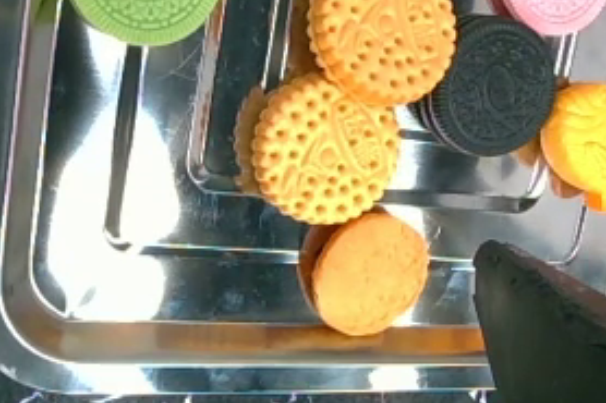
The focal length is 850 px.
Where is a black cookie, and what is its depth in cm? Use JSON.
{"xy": [493, 99], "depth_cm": 27.1}
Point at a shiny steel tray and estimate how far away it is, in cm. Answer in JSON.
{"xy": [144, 277], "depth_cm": 26.2}
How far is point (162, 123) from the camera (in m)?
0.253
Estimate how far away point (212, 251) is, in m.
0.267
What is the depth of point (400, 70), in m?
0.250
